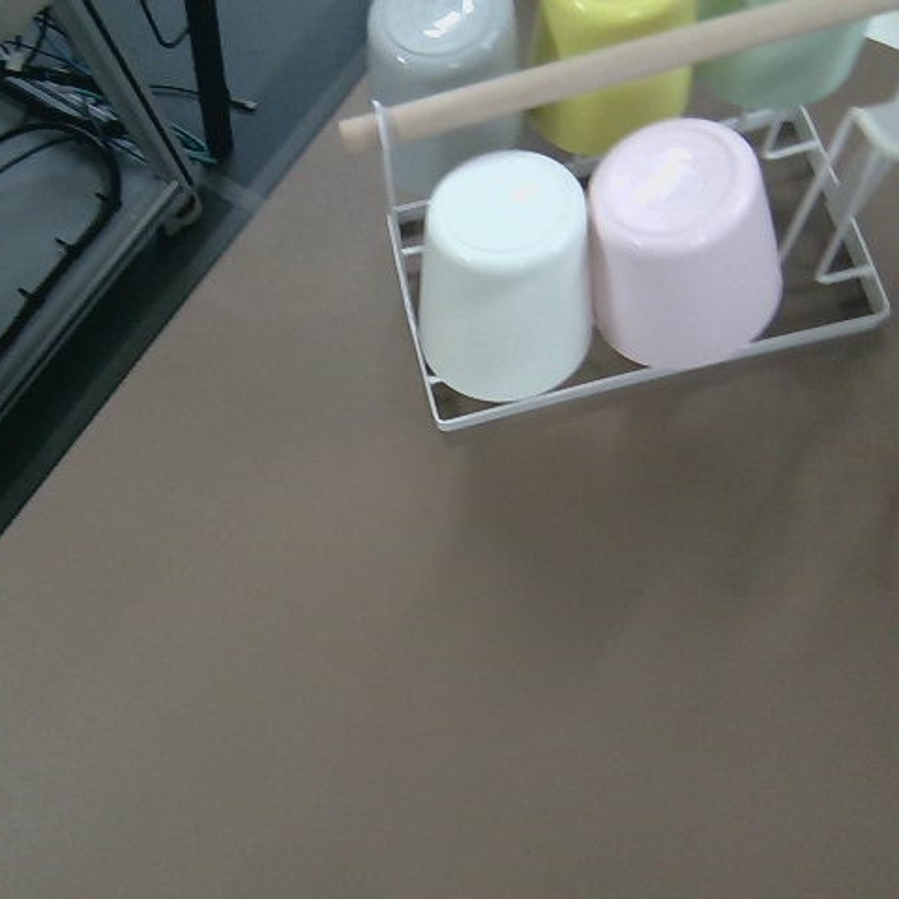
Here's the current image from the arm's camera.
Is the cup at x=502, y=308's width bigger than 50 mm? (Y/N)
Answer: Y
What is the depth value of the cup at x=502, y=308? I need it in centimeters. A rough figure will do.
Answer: 32 cm
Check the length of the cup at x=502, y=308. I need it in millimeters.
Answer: 100 mm
